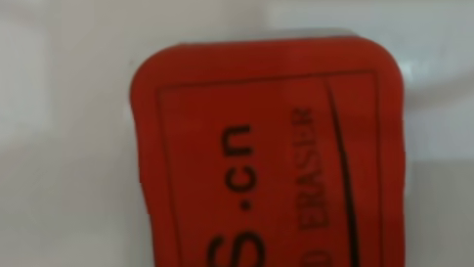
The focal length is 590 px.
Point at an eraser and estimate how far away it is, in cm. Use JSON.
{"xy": [268, 239], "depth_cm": 12.3}
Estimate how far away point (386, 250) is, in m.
0.127
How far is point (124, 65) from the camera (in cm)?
12.9
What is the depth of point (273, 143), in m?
0.118
